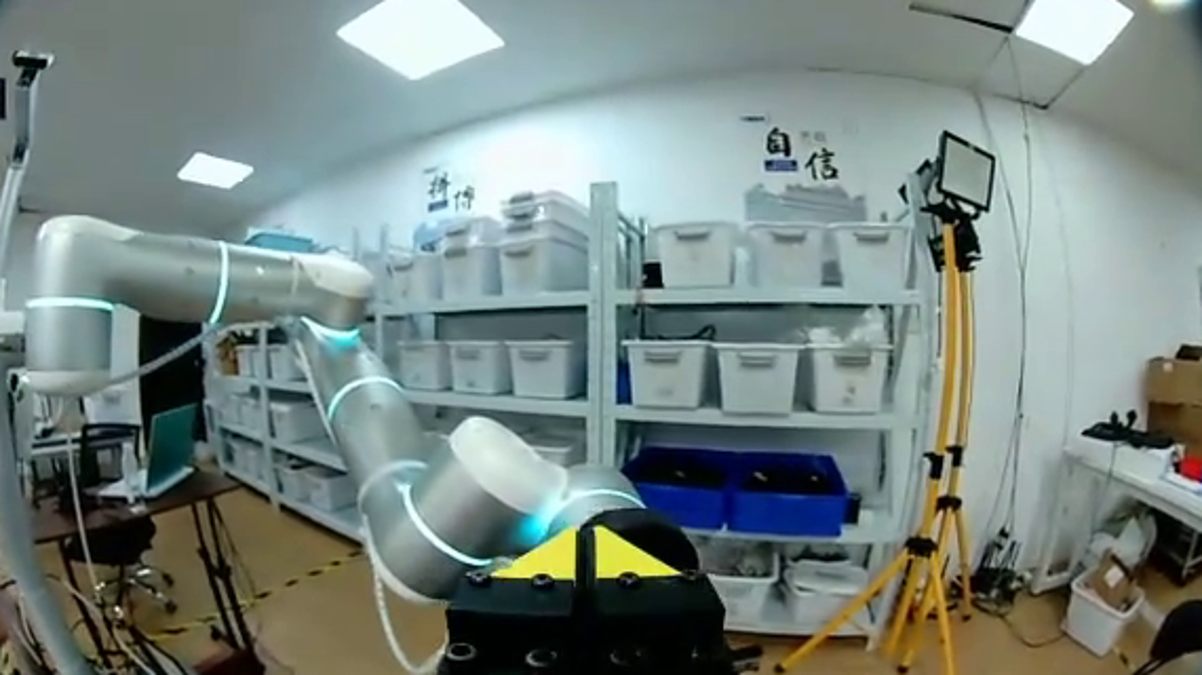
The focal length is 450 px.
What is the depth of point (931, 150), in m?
1.51
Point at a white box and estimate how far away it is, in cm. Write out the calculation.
Location: (549, 368)
Endpoints: (546, 340), (546, 397)
Size in pixels = 397 - 340 = 57 px
Actual size ≈ 22.6 cm
Distance = focal length * actual size / size in pixels = 450 * 22.6 / 57 = 178.4 cm
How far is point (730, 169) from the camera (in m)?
1.92
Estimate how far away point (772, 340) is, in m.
1.76
